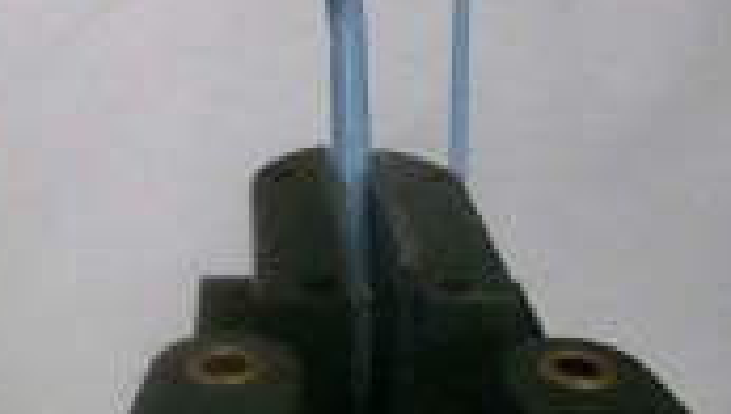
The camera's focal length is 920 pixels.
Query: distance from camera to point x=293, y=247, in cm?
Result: The depth is 9.9cm.
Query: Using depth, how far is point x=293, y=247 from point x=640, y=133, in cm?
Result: About 36.0cm.
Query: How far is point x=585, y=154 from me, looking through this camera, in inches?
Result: 16.5in.
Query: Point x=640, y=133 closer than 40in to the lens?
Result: yes
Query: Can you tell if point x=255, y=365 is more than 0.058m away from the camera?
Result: yes
